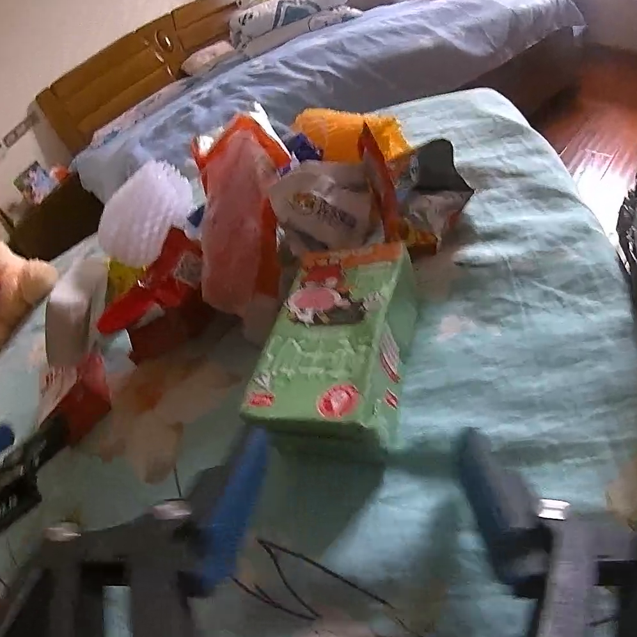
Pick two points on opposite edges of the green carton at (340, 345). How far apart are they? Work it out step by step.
Actual size ≈ 5.1 cm
Opposite edges: (270, 333), (402, 357)
Size in the image = √((402 − 270)² + (357 − 333)²) = 134 px
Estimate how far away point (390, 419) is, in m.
0.137
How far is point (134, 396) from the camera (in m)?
0.211
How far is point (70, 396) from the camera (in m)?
0.185
